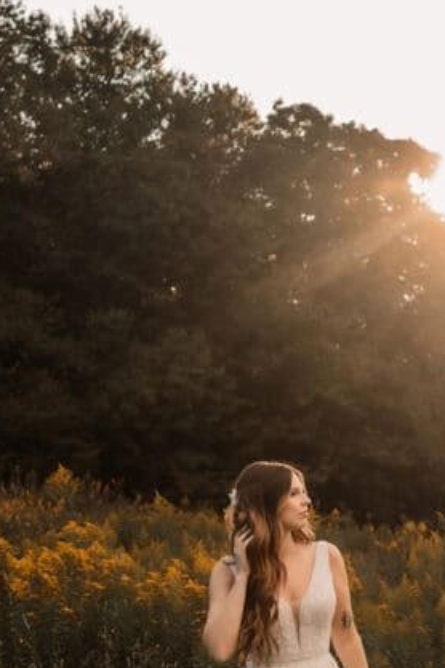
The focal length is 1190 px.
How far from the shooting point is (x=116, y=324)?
2464cm

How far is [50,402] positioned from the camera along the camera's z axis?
23574 millimetres

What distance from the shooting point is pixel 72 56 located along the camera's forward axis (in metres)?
29.1

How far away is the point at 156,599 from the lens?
8243 millimetres

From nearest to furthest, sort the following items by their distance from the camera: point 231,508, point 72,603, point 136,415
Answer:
point 231,508 → point 72,603 → point 136,415

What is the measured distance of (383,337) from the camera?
27872mm

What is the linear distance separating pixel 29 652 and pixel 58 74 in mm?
22087

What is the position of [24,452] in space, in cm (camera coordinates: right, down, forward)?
(-389, 236, 2380)

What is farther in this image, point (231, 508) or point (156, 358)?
point (156, 358)

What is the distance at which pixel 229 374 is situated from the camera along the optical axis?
85.7ft

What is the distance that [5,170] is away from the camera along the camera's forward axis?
25105mm

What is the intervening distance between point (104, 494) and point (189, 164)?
398 inches

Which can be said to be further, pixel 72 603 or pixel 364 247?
pixel 364 247

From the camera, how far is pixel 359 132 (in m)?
30.6

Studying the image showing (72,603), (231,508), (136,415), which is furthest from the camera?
(136,415)

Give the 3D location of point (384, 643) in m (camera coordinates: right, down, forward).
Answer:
(1.02, 1.94, 7.28)

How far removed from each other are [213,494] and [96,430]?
9.00ft

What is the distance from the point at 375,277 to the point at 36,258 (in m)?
7.80

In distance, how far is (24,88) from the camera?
27.4 m

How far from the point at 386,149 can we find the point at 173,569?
75.5ft

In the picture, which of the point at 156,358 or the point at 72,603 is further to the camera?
the point at 156,358

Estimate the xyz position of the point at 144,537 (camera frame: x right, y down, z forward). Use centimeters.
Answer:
(-79, 207, 1208)

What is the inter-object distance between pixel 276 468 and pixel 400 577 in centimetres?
594
